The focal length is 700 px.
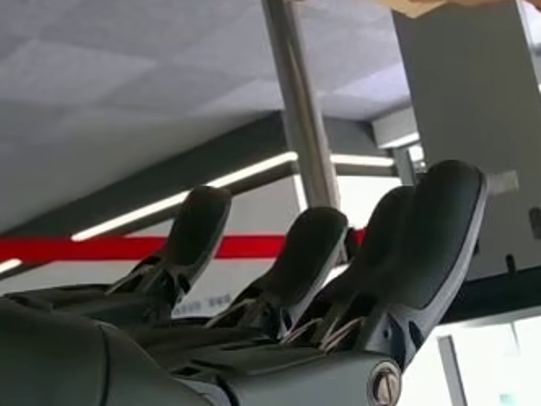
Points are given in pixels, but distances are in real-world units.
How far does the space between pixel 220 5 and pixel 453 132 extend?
1.273 m

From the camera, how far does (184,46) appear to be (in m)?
2.399

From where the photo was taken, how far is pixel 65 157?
339.2 centimetres

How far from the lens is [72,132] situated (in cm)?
306.7

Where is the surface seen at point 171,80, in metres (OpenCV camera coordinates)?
(-0.368, -0.466, 2.690)

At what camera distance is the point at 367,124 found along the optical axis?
3.873m

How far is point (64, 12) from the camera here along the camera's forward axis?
202.5 cm

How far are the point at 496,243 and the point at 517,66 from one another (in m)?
0.275

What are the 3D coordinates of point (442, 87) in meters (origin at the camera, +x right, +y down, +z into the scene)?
(0.274, -0.184, 1.093)

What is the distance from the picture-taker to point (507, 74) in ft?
3.431

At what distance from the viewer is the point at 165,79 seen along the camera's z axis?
8.700ft

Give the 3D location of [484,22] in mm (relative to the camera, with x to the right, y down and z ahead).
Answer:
(339, -286, 1077)

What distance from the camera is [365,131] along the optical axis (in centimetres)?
387.5

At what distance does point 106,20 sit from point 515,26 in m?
1.408

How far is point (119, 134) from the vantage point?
321.7 centimetres

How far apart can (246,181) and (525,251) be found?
2.505m

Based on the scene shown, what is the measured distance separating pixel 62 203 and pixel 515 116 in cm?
357.4
